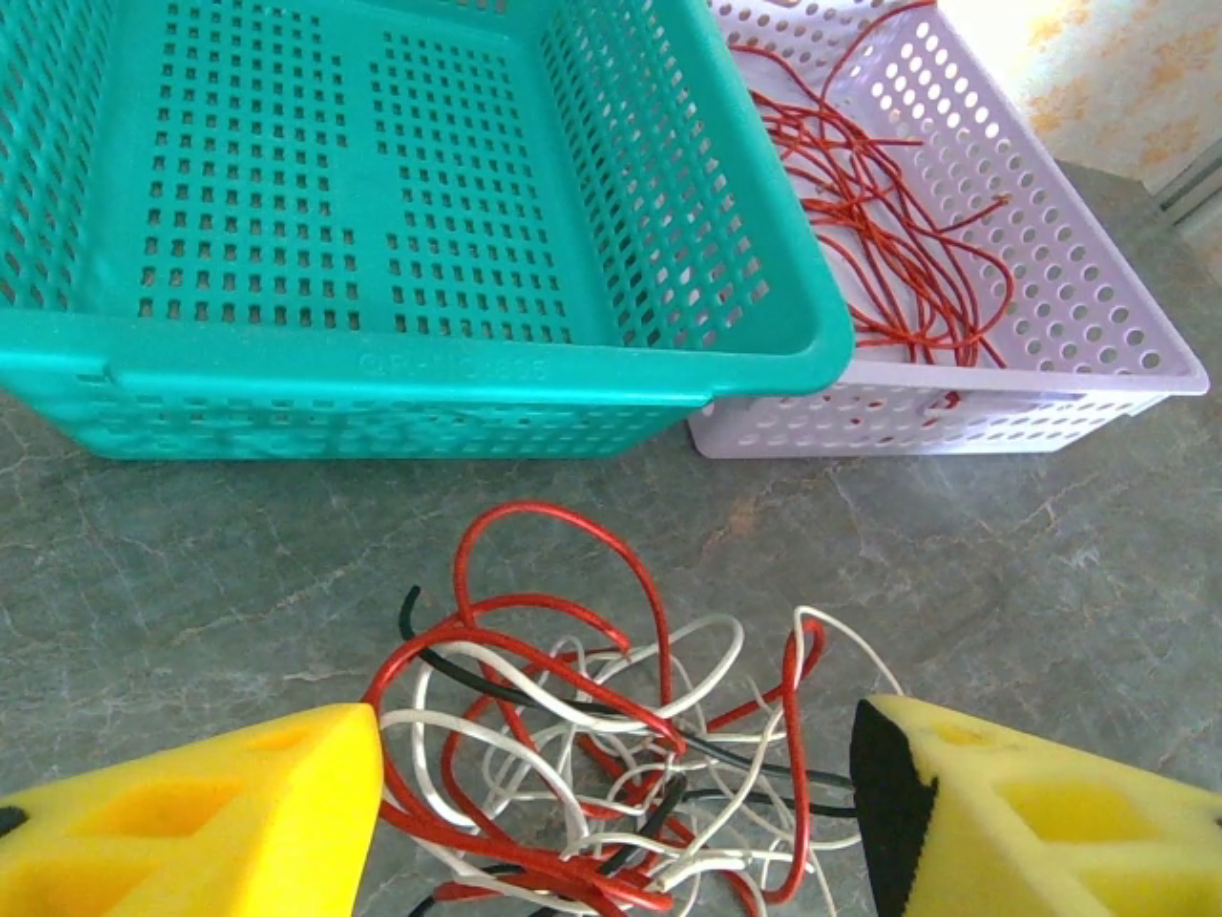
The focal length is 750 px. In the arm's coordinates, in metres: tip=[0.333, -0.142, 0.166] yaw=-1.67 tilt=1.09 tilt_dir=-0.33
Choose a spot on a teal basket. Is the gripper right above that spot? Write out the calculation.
Teal basket: pixel (308, 228)
Spot straight below the gripper: (447, 838)
Error right in the image ≈ -0.074 m
Error up in the image ≈ 0.231 m
Image right, in the arm's axes = (cos(yaw), sin(yaw)) = (cos(-1.67), sin(-1.67)) = (-0.099, -0.995)
Image up, in the arm's axes = (-sin(yaw), cos(yaw)) = (0.995, -0.099)
Move = error right * image right + error up * image up = -0.074 * (-0.099, -0.995) + 0.231 * (0.995, -0.099) = (0.237, 0.051) m
New position = tip + move = (0.333, -0.142) + (0.237, 0.051) = (0.570, -0.091) m
Distance to move = sqrt(0.237^2 + 0.051^2) = 0.242 m
Lined up (within 0.02 m)? 0.242 >= 0.02, so no
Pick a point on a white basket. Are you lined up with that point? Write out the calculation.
White basket: pixel (1093, 352)
Spot straight below the gripper: (447, 838)
Error right in the image ≈ 0.319 m
Error up in the image ≈ 0.249 m
Image right, in the arm's axes = (cos(yaw), sin(yaw)) = (cos(-1.67), sin(-1.67)) = (-0.099, -0.995)
Image up, in the arm's axes = (-sin(yaw), cos(yaw)) = (0.995, -0.099)
Move = error right * image right + error up * image up = 0.319 * (-0.099, -0.995) + 0.249 * (0.995, -0.099) = (0.216, -0.342) m
New position = tip + move = (0.333, -0.142) + (0.216, -0.342) = (0.549, -0.484) m
Distance to move = sqrt(0.216^2 + (-0.342)^2) = 0.404 m
Lined up (within 0.02 m)? 0.404 >= 0.02, so no
